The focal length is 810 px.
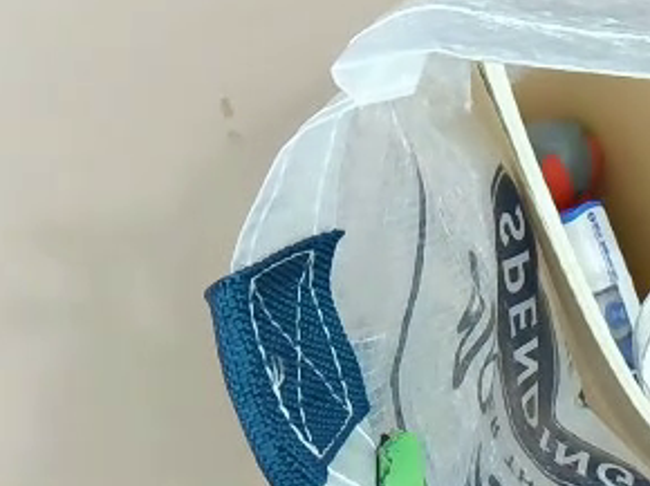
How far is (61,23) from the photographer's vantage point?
0.38 m

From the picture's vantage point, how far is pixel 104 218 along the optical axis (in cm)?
37.6

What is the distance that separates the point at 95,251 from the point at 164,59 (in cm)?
9.7

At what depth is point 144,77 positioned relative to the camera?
38.0 centimetres

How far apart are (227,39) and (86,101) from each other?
0.244 feet

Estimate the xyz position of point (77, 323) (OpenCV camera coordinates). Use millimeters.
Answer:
(-118, 37, 373)

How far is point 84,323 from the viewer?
0.37m

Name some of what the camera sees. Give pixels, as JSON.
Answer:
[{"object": "navy strap", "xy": [288, 363]}, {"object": "tube", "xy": [595, 251]}]

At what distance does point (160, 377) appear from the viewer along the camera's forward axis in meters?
0.37

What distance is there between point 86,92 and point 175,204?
0.07 m

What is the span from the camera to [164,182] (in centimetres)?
37.7

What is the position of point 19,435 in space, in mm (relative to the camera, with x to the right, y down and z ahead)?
(-150, 92, 370)

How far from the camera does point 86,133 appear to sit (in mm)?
378

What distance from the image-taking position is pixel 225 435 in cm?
37.2
